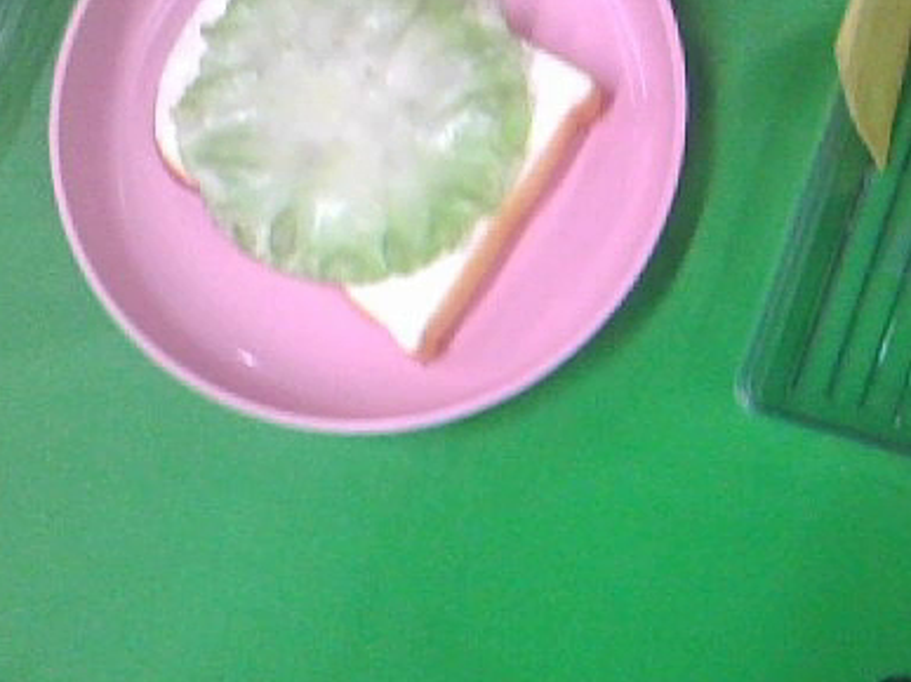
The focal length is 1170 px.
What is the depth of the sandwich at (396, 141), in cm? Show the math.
Real span ≈ 13.2 cm
Endpoints: (196, 10), (521, 224)
Apparent span = √((521 - 196)² + (224 - 10)²) = 389 px
Distance = focal length × real span / apparent span = 1170 × 13.2 / 389 = 39.7 cm
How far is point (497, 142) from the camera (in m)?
0.371
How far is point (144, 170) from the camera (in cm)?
40.2
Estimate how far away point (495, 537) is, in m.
0.388
